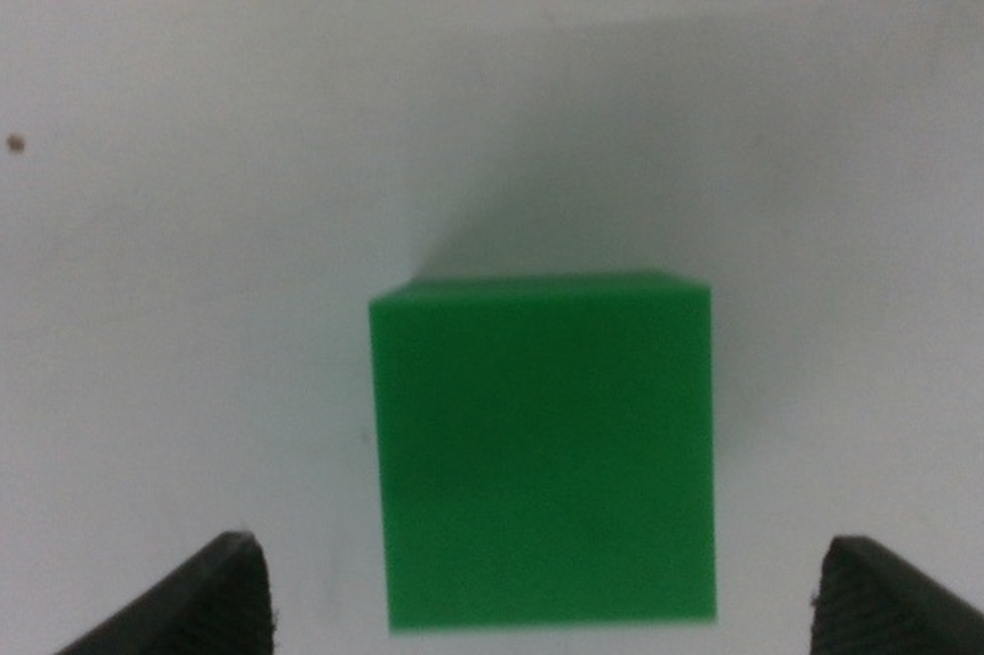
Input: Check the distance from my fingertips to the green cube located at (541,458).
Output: 0.024 metres
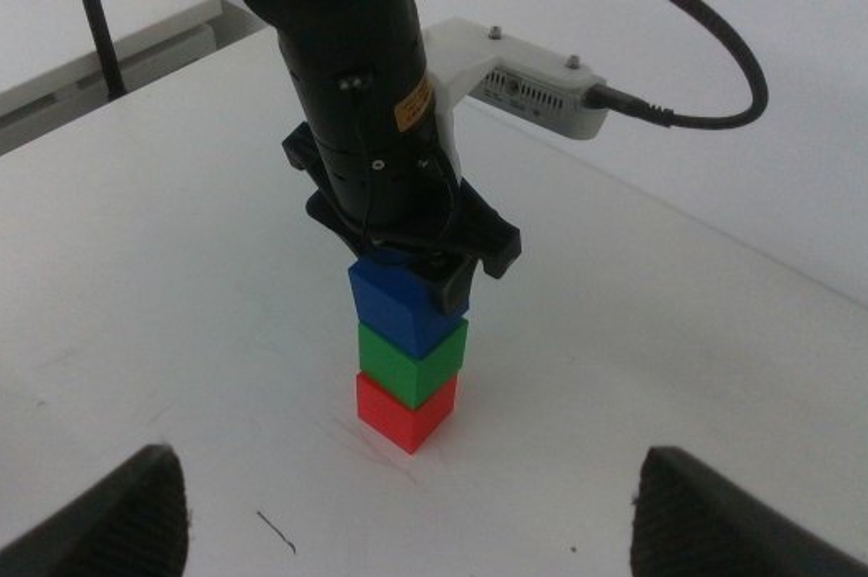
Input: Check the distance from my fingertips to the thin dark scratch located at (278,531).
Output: 0.388 metres
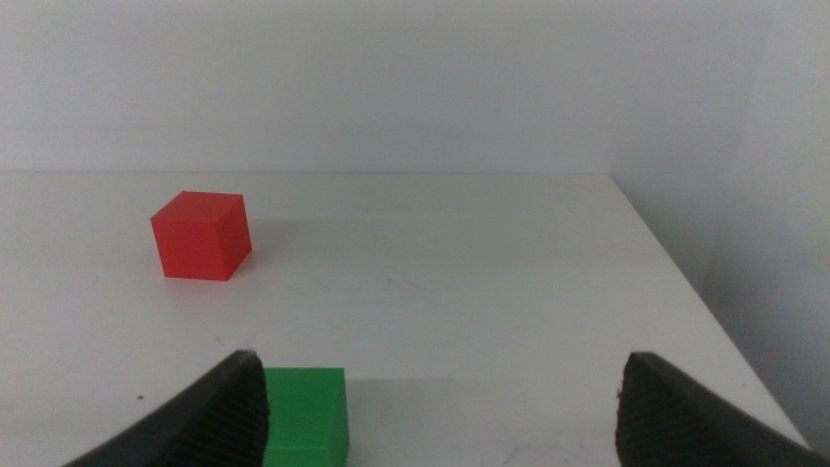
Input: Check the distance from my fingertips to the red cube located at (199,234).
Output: 0.365 metres
